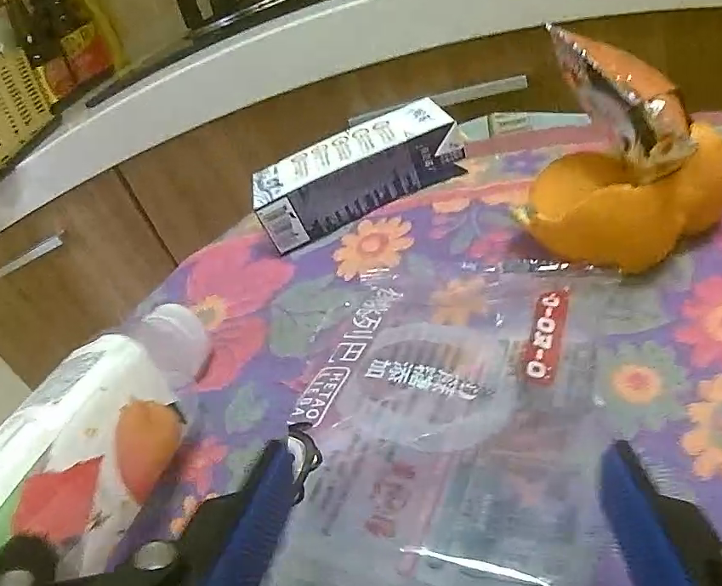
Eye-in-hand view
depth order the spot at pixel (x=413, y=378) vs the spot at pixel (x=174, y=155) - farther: spot at pixel (x=174, y=155)
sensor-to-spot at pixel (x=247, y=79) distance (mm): 383
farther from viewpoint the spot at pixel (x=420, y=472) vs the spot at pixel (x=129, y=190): spot at pixel (x=129, y=190)
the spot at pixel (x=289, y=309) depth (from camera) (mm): 285
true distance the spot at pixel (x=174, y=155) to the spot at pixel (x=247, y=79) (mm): 106
